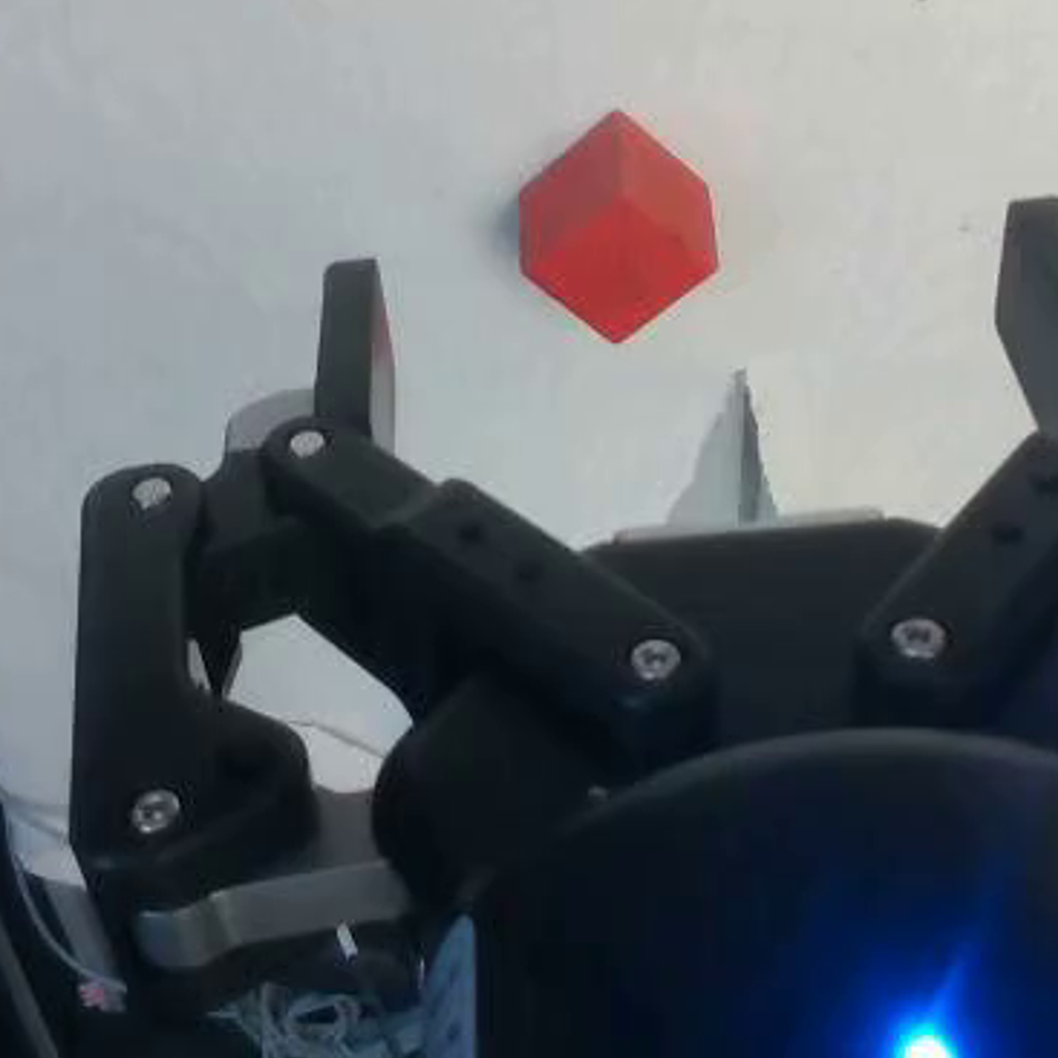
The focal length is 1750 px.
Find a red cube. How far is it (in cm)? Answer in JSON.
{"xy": [618, 223], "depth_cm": 58.3}
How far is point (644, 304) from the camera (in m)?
0.61
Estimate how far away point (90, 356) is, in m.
0.70
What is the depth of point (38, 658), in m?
0.84
